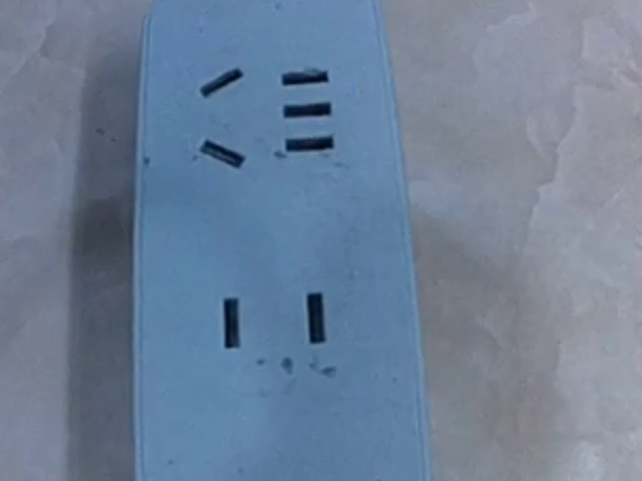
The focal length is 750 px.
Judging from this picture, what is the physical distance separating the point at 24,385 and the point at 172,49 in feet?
0.229

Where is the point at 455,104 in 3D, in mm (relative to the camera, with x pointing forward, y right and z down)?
(154, 28, -29)

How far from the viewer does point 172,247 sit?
0.378 feet

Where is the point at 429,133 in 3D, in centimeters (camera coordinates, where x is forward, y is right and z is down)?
(15.2, 2.2, -2.2)

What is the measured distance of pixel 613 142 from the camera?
0.151 metres

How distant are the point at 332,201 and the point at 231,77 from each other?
0.029 meters

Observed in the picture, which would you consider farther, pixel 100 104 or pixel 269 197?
pixel 100 104

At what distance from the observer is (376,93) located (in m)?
0.123

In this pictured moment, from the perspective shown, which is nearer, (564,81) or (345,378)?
(345,378)

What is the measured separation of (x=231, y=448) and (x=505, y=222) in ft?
0.237

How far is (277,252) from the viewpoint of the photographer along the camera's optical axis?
0.114 meters

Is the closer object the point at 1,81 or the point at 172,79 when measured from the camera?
the point at 172,79

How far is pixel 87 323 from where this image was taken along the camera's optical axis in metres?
0.139

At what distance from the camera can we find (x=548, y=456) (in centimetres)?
13.0

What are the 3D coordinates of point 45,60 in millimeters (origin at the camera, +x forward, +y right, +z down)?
(159, -63, -41)

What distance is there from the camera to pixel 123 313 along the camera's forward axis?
0.459ft

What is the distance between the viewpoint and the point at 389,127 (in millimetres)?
121

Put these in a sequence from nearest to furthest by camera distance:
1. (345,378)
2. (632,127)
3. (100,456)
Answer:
(345,378) → (100,456) → (632,127)

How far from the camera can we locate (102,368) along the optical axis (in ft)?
0.448

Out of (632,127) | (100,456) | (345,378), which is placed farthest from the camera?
(632,127)

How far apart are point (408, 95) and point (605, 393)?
0.238 ft

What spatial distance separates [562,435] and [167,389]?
0.073 meters

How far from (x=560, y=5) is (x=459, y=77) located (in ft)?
0.110
